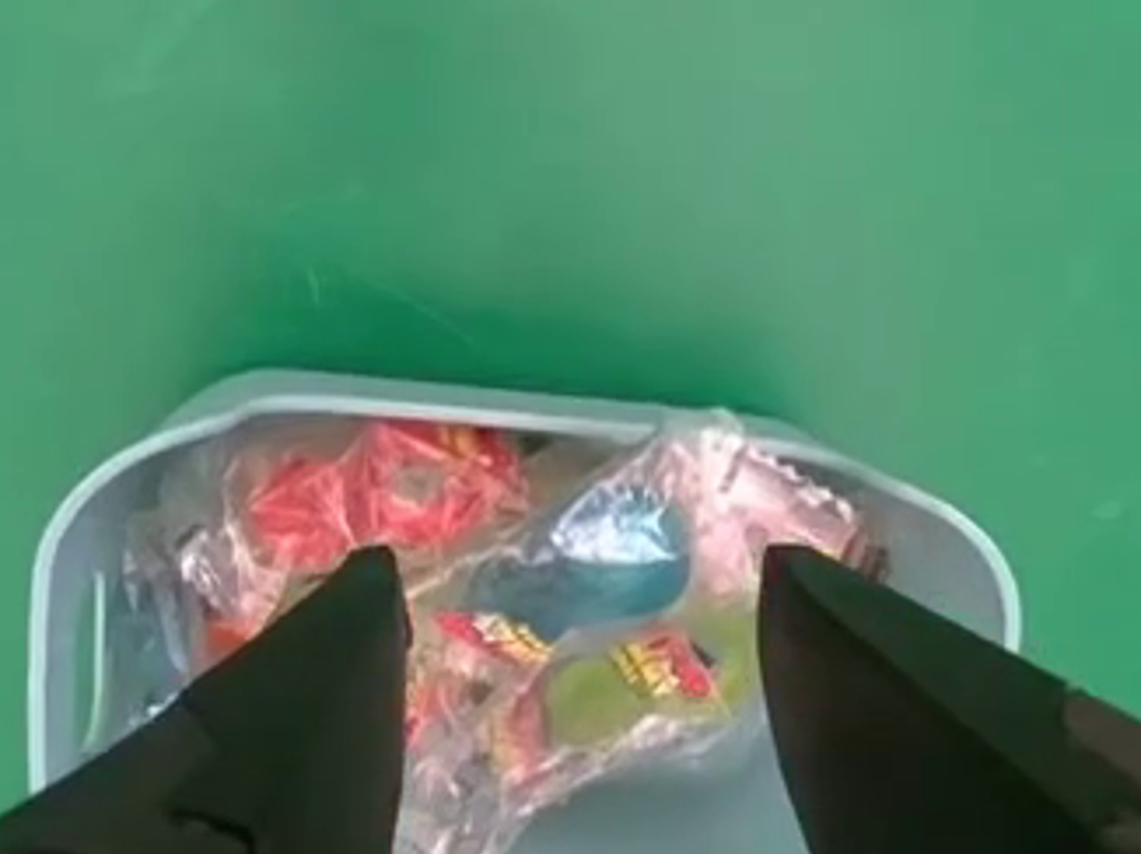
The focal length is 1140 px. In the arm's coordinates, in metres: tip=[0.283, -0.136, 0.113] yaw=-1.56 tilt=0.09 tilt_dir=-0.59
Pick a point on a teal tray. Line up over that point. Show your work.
Teal tray: at (92, 624)
Spot straight below the gripper: (506, 395)
Offset right in the image: about -0.069 m
Offset up in the image: about -0.036 m
Image right, in the arm's axes = (cos(yaw), sin(yaw)) = (cos(-1.56), sin(-1.56)) = (0.011, -1.000)
Image up, in the arm's axes = (-sin(yaw), cos(yaw)) = (1.000, 0.011)
Move = offset right * image right + offset up * image up = -0.069 * (0.011, -1.000) + (-0.036) * (1.000, 0.011) = (-0.037, 0.069) m
New position = tip + move = (0.283, -0.136) + (-0.037, 0.069) = (0.246, -0.067) m
Distance to move = sqrt((-0.037)^2 + 0.069^2) = 0.078 m
Lined up to begin with (within 0.02 m)? 0.078 >= 0.02, so no
